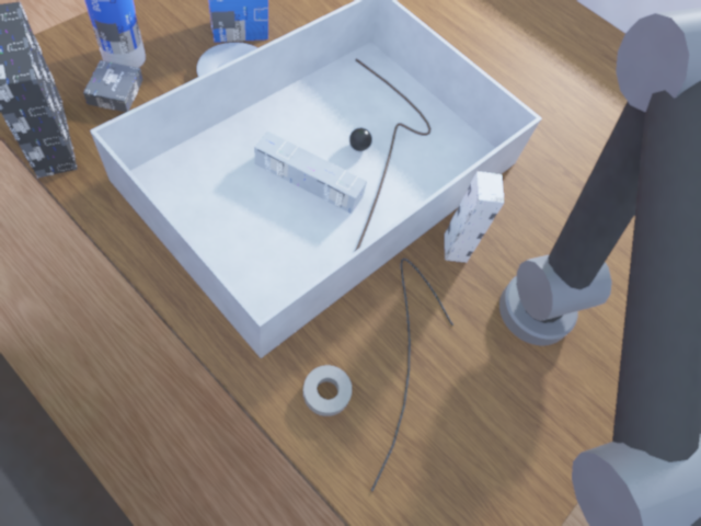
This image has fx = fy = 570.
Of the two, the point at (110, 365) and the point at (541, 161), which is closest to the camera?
The point at (541, 161), it seems.
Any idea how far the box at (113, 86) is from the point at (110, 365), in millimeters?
Straight line: 946 mm.
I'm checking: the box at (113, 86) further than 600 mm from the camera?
Yep
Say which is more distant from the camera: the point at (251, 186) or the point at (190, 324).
The point at (251, 186) is deeper.
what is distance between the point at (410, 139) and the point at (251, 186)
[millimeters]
Around 312 mm, point to point.
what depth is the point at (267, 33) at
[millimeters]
Around 1140 mm.
